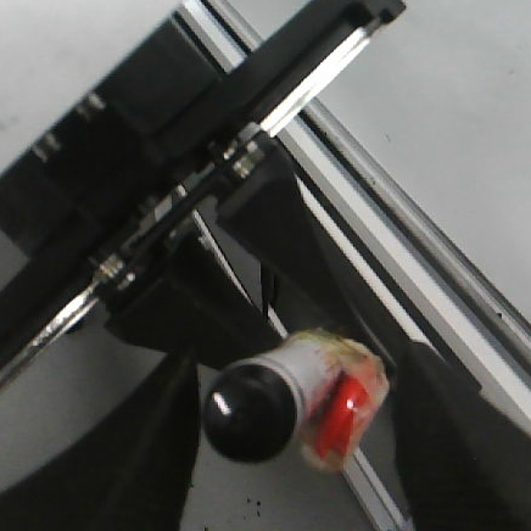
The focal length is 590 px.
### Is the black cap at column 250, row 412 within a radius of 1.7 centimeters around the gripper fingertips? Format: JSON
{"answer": false}

